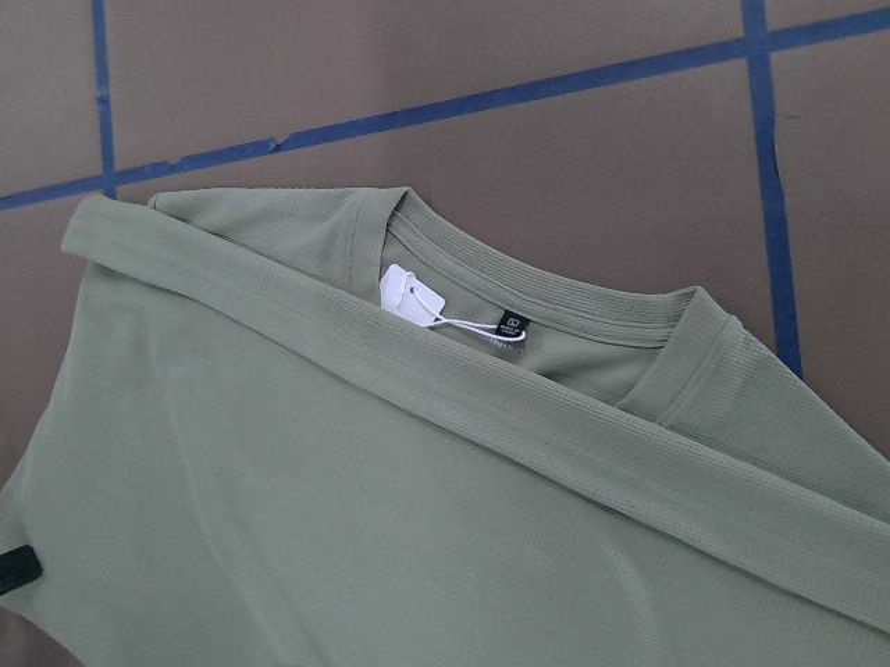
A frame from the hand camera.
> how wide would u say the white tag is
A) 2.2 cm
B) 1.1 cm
A)
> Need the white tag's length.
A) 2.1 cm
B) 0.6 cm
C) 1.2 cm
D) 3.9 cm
D)
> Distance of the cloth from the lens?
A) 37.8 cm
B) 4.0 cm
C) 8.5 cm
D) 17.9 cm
A)
